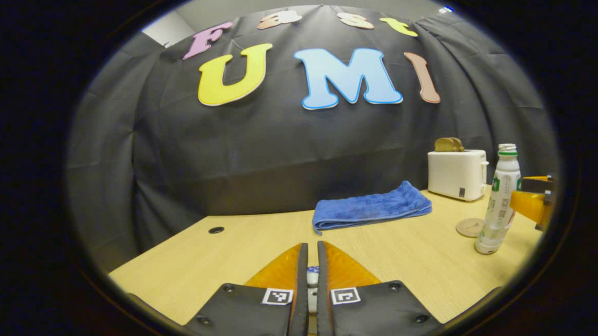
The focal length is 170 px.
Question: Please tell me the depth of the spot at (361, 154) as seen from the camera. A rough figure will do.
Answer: approx. 52 cm

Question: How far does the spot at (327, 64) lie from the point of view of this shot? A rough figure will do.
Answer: approx. 50 cm

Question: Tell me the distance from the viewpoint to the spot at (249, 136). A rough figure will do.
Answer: approx. 54 cm

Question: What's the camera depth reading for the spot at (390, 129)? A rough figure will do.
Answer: approx. 50 cm

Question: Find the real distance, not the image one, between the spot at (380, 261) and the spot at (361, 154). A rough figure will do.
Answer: approx. 39 cm

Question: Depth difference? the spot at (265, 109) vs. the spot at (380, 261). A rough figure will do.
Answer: approx. 30 cm

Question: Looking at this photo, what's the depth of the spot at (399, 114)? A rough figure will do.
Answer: approx. 50 cm

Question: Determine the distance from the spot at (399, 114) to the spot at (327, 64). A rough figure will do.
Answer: approx. 34 cm

